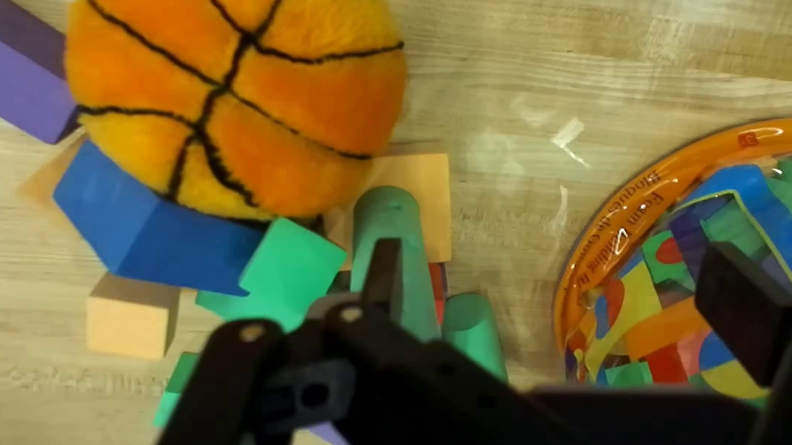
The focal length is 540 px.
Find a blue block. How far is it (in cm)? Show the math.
Pixel: (164, 244)
Edges: (58, 185), (239, 278)
Size in the image = √((239 − 58)² + (278 − 185)²) = 203 px
True size ≈ 9.7 cm
Depth = focal length × true size / size in the image = 540 × 9.7 / 203 = 25.8 cm
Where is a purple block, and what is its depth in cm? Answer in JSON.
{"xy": [23, 88], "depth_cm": 26.7}
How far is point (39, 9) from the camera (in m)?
0.281
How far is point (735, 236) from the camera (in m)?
0.279
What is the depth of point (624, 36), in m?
0.310
